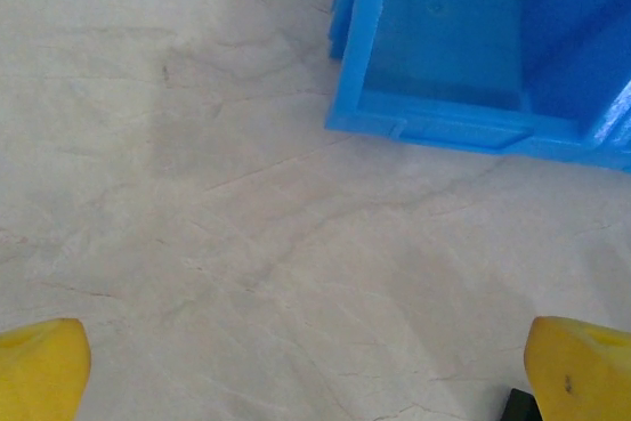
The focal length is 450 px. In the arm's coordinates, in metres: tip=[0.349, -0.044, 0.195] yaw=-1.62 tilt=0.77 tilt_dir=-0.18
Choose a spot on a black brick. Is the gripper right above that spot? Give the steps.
Black brick: pixel (520, 420)
Spot straight below the gripper: (267, 324)
Gap right in the picture ≈ 0.138 m
Gap up in the picture ≈ -0.051 m
Picture right, in the arm's axes = (cos(yaw), sin(yaw)) = (cos(-1.62), sin(-1.62)) = (-0.049, -0.999)
Picture up, in the arm's axes = (-sin(yaw), cos(yaw)) = (0.999, -0.049)
Move = gap right × picture right + gap up × picture up = 0.138 × (-0.049, -0.999) + (-0.051) × (0.999, -0.049) = (-0.058, -0.135) m
New position = tip + move = (0.349, -0.044) + (-0.058, -0.135) = (0.291, -0.179) m
Distance to move = √((-0.058)² + (-0.135)²) = 0.147 m
Lined up (within 0.02 m)? 0.147 ≥ 0.02, so no
